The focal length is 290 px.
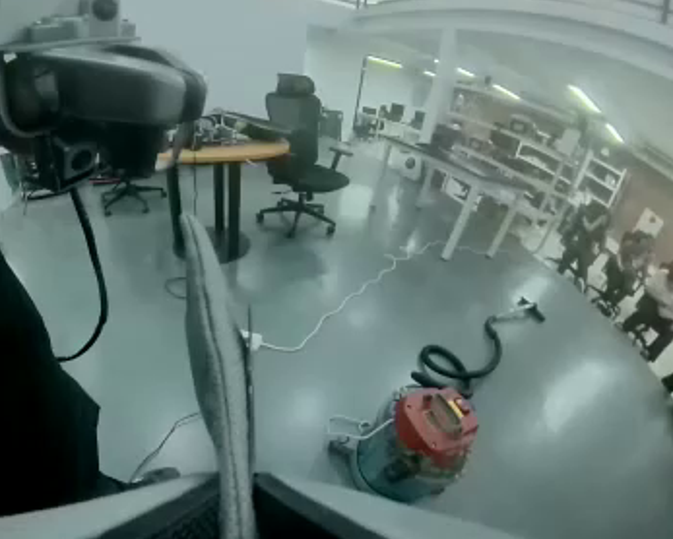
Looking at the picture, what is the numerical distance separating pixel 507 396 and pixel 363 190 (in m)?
2.847

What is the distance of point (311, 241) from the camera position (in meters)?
2.308

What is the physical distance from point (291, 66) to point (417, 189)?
2.461 m

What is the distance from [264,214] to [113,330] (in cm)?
169.4

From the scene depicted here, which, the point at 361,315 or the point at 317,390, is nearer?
the point at 317,390

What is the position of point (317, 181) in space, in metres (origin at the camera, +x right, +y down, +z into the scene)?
(-0.127, -0.657, 2.204)

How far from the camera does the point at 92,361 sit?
3.153ft

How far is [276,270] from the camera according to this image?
73.62 inches

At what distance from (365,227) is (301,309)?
1.375m

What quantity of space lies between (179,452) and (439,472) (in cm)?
85.4

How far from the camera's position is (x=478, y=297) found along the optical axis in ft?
7.288

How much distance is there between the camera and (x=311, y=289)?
5.832 feet

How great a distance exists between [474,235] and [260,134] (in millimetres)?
2652

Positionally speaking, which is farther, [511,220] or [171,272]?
[511,220]

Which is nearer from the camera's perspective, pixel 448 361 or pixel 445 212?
pixel 448 361

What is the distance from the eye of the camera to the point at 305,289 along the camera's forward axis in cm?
176.4

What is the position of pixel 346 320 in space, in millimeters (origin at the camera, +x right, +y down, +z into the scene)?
(58, 278, 1612)

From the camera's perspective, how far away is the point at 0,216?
183.6 cm

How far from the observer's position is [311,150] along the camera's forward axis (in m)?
2.409

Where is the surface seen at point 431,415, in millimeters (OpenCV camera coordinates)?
(273, 379, 742)

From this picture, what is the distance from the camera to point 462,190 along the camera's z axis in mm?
4769

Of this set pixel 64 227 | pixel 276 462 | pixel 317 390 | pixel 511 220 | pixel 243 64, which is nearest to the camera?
pixel 276 462

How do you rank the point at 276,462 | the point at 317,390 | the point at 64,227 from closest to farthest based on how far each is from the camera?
the point at 276,462 → the point at 317,390 → the point at 64,227
